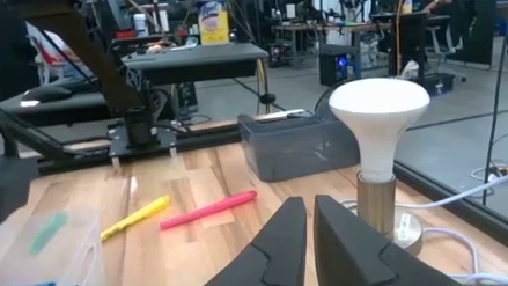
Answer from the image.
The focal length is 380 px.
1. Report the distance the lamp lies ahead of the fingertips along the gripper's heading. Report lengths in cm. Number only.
23.2
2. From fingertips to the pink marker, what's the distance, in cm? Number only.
42.2
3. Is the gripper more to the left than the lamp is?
Yes
